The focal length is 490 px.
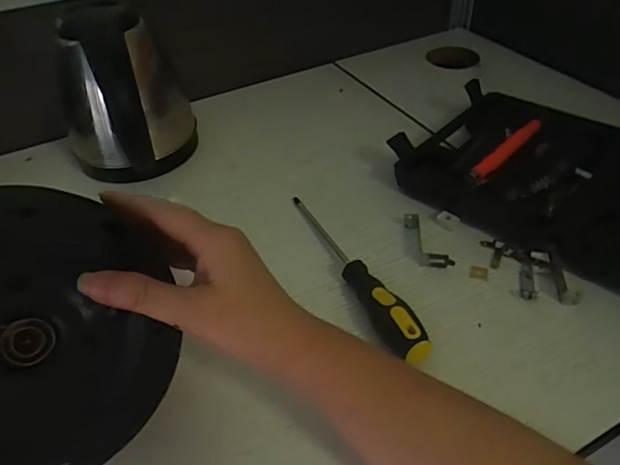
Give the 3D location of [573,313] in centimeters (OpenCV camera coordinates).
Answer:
(20.5, 6.3, 38.4)

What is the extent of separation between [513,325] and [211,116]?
45.8 centimetres

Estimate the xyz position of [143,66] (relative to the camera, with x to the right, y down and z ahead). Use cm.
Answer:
(-18.3, -18.3, 54.1)

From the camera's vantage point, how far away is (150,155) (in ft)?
1.711

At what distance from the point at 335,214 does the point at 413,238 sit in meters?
0.082

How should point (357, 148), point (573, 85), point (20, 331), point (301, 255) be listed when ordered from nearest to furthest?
point (20, 331) < point (301, 255) < point (357, 148) < point (573, 85)

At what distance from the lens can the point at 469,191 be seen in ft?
1.627

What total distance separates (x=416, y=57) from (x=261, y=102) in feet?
0.918

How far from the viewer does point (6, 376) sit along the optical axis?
24.1 cm

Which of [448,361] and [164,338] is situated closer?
[164,338]

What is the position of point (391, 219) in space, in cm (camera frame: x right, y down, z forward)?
(8.1, -1.3, 48.6)

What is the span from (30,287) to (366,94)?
537mm

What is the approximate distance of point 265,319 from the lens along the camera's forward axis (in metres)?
0.258

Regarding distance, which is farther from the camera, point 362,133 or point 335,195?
point 362,133

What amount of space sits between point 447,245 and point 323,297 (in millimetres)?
127

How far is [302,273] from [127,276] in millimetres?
218

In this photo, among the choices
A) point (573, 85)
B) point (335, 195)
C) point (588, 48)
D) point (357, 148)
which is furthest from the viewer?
point (588, 48)

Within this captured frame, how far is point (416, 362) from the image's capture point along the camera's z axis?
34.7 cm

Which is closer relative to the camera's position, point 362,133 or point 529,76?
point 362,133

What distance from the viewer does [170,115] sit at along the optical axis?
0.564 metres

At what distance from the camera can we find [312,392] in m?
0.263

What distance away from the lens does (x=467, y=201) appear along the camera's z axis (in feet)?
1.608

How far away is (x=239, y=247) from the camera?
0.274 metres
